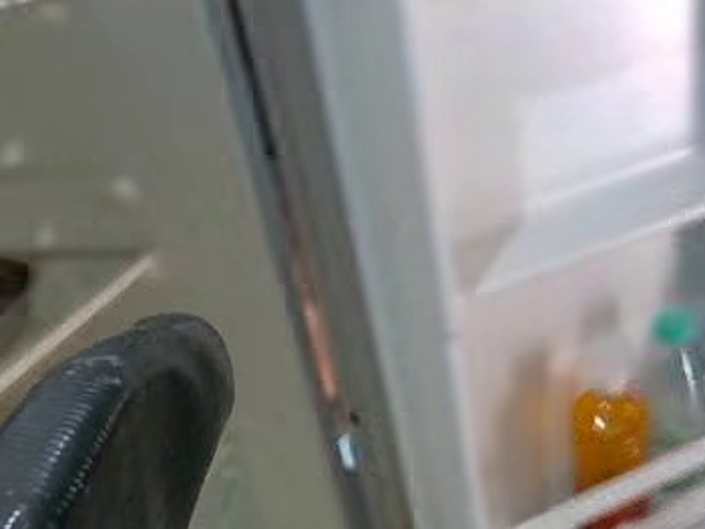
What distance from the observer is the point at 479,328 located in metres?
0.588

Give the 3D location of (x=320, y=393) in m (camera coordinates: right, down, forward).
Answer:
(-0.023, 0.096, 0.603)

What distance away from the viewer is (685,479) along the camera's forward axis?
661 millimetres

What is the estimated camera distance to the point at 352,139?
0.485m

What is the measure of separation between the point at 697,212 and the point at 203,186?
33.2 centimetres

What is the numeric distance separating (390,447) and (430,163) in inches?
10.08

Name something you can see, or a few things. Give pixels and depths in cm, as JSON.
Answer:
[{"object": "orange bottle", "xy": [611, 435], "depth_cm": 64.0}]

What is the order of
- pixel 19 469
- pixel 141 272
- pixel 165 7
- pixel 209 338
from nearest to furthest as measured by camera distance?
pixel 19 469 → pixel 209 338 → pixel 165 7 → pixel 141 272

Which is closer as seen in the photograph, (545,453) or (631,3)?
(631,3)

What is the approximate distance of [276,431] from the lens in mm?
632

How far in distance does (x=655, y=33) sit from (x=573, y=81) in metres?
0.072

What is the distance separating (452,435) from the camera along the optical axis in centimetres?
53.8

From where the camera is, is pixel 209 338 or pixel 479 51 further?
pixel 479 51

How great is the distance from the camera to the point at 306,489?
0.654 metres

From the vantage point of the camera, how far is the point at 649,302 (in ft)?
2.150

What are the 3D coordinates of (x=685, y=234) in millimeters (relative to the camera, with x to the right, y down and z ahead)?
(271, -24, 644)

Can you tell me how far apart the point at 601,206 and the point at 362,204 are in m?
0.177

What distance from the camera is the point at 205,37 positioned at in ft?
1.595
